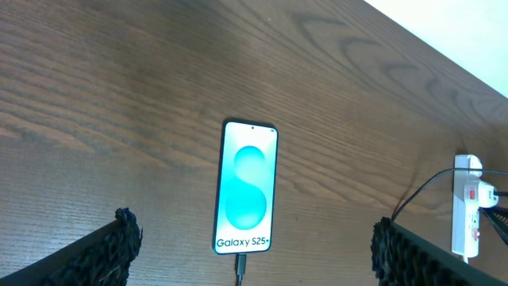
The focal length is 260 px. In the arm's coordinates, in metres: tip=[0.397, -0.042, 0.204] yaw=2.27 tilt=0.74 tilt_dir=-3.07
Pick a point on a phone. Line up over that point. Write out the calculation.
Phone: at (248, 162)
Where the gripper would land: (163, 194)
Offset right in the picture ≈ 0.096 m
Offset up in the picture ≈ 0.037 m
Picture right, in the arm's axes = (cos(yaw), sin(yaw)) = (cos(2.27), sin(2.27)) = (-0.644, 0.765)
Picture up, in the arm's axes = (-sin(yaw), cos(yaw)) = (-0.765, -0.644)
Move = offset right × picture right + offset up × picture up = 0.096 × (-0.644, 0.765) + 0.037 × (-0.765, -0.644) = (-0.090, 0.050) m
Goal = tip + move = (0.397, -0.042) + (-0.090, 0.050) = (0.307, 0.008) m
Length of the move = √((-0.090)² + 0.050²) = 0.103 m
Already lined up (within 0.02 m)? 0.103 ≥ 0.02, so no
